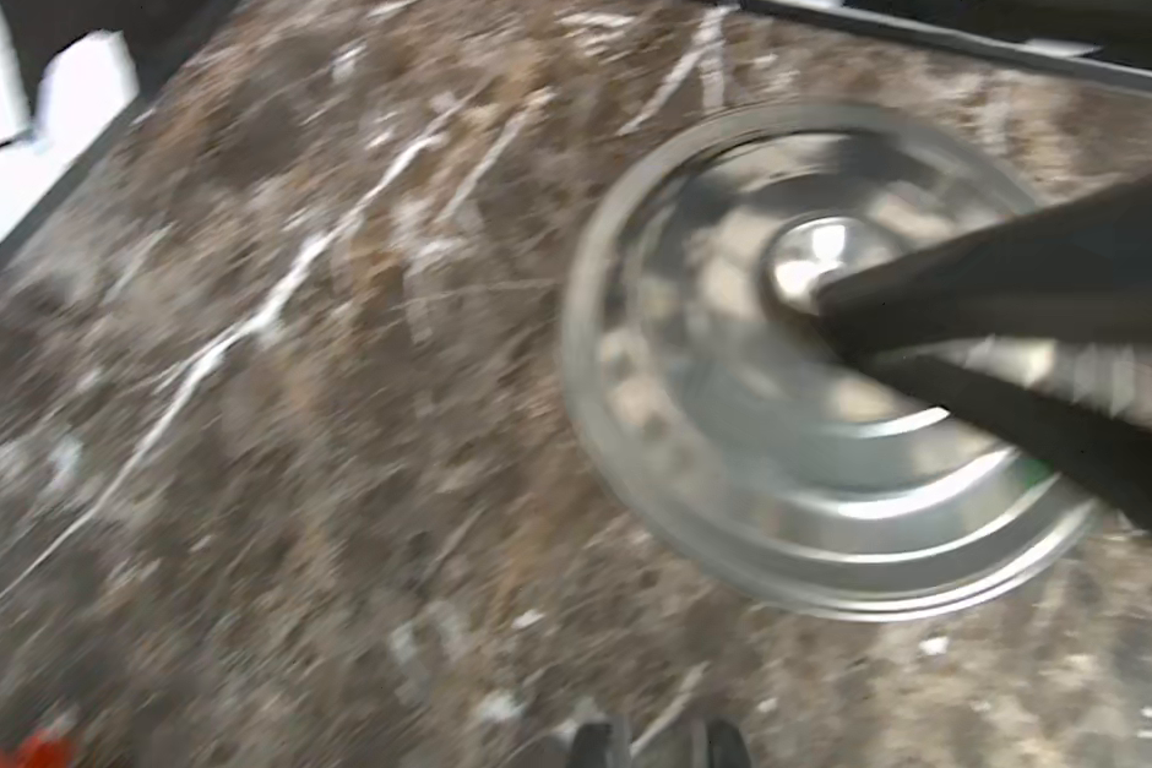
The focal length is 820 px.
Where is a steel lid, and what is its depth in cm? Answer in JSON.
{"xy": [808, 483], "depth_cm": 34.3}
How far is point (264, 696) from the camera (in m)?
0.311
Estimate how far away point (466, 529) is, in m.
0.343
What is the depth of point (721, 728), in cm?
9.1
